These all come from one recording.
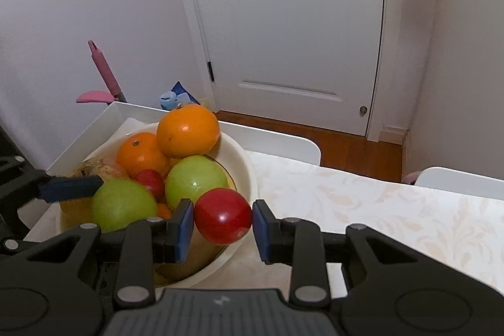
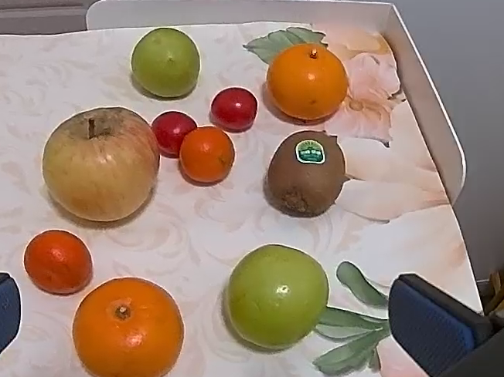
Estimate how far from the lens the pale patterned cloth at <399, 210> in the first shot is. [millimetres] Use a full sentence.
The pale patterned cloth at <399, 210> in the first shot is at a depth of 243 mm.
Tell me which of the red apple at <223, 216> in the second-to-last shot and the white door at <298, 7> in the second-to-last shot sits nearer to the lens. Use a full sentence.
Comparing how far the red apple at <223, 216> in the second-to-last shot and the white door at <298, 7> in the second-to-last shot are from the camera, the nearer is the red apple.
